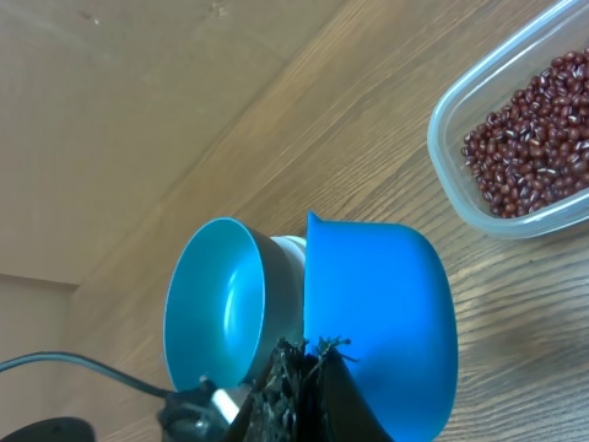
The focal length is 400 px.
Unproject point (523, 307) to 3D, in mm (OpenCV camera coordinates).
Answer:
(157, 59, 263)

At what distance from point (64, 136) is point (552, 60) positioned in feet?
2.076

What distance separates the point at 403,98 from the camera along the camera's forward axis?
38.6cm

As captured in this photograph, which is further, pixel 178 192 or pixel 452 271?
pixel 178 192

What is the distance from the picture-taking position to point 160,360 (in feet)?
2.020

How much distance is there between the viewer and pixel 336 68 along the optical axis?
1.558 feet

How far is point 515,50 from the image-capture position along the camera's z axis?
0.241 m

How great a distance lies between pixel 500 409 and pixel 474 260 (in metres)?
0.103

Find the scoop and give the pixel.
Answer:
(383, 312)

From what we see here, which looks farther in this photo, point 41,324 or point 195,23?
point 41,324

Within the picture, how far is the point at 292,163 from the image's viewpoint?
0.492 metres

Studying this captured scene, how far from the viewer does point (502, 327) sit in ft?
0.886

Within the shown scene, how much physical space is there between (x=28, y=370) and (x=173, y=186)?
1.890ft

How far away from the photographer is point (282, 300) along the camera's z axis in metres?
0.323

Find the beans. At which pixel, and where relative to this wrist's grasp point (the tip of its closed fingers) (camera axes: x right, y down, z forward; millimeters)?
(583, 103), offset (165, -103, 128)

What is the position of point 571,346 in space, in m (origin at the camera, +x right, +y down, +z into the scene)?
(0.172, 0.078, 0.237)

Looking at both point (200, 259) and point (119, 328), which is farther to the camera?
point (119, 328)

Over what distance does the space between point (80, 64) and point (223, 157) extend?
22.0 cm

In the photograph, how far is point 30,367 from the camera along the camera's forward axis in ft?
3.022

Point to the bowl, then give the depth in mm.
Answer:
(211,312), 440 mm
